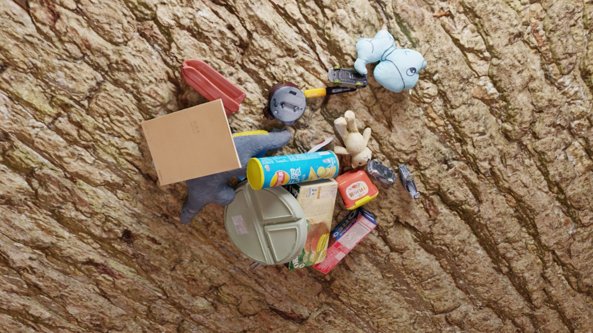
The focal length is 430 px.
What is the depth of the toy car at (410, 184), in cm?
110.1
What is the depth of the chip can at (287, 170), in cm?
97.6
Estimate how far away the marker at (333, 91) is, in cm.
96.7
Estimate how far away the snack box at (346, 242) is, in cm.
115.6
